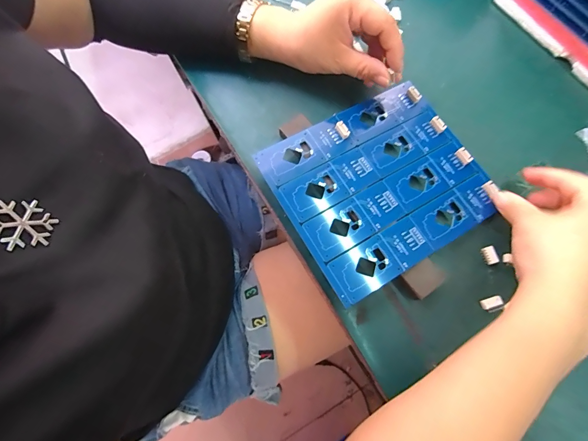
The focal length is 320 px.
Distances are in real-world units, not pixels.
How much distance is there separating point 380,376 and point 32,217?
264mm

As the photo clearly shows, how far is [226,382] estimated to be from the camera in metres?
0.39

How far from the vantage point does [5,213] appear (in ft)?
0.52

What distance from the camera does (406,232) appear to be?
0.945 ft

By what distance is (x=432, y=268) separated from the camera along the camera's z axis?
0.918ft

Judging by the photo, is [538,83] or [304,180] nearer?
[304,180]

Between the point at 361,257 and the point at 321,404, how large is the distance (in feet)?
3.01

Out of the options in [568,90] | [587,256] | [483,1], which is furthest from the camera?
[483,1]

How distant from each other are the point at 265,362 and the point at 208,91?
31.0 cm

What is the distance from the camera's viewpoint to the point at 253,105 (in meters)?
0.35

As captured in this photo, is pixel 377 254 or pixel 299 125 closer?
pixel 377 254

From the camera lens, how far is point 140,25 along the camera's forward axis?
0.34 metres

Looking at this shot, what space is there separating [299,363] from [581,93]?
426 mm

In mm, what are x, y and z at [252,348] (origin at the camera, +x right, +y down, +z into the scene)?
(-48, 146, 371)

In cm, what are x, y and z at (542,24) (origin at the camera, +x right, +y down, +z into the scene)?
(26.9, -21.2, 35.0)

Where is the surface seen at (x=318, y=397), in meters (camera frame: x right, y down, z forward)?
(0.077, 0.565, 1.033)

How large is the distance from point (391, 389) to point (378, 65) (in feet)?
0.91

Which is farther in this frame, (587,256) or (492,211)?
(492,211)

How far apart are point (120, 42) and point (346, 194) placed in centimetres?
30.5

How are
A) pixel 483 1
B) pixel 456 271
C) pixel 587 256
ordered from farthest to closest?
pixel 483 1, pixel 456 271, pixel 587 256

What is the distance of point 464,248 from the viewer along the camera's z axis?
30.5 cm

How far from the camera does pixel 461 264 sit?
11.84 inches

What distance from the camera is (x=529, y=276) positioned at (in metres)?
0.22
